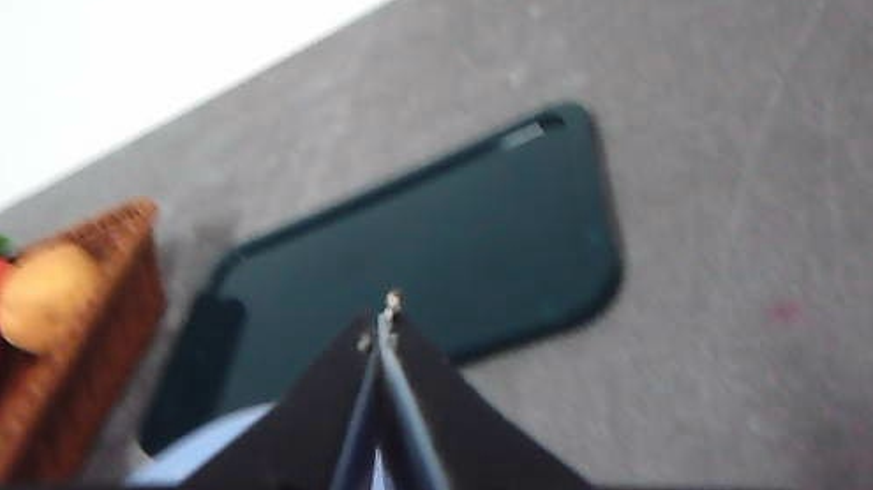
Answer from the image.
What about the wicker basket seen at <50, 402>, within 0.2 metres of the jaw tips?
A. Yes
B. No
B.
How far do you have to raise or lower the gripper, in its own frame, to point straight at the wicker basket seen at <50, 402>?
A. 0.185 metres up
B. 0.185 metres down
B.
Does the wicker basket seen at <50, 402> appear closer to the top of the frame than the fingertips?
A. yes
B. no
B.
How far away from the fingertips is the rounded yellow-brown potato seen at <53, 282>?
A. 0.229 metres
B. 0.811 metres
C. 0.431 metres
C.
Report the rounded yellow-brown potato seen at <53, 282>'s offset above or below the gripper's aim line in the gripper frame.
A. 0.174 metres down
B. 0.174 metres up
A.
